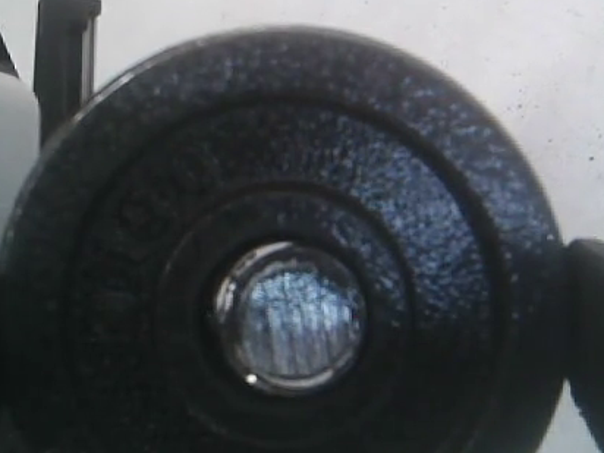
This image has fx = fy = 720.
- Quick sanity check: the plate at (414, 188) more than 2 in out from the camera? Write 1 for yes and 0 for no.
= 1
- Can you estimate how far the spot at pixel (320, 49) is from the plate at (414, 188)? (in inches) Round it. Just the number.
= 1
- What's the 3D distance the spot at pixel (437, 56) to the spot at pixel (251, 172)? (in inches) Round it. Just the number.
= 9
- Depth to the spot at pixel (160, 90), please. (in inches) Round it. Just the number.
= 4
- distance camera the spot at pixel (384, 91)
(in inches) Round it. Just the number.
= 4
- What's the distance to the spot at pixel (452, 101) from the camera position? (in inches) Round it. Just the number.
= 4
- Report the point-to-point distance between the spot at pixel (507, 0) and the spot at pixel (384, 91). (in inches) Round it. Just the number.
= 9
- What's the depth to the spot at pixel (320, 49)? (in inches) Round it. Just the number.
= 4
